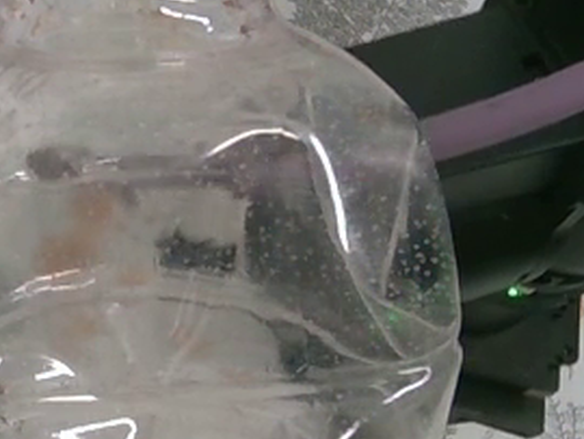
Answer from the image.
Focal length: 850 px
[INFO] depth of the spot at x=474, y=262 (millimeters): 196
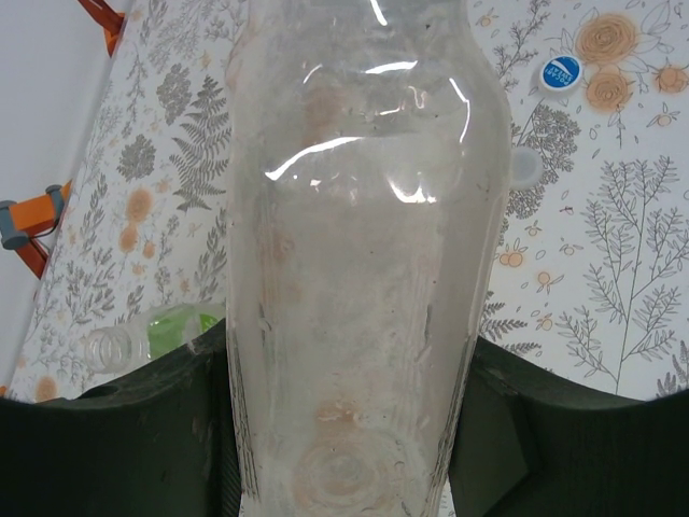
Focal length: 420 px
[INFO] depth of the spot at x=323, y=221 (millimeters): 74
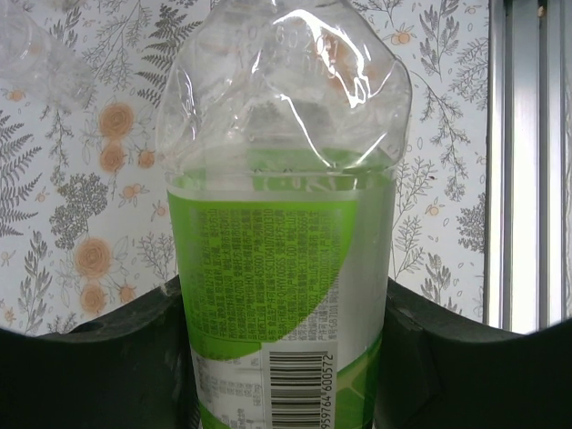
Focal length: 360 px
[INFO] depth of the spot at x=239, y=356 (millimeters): 79
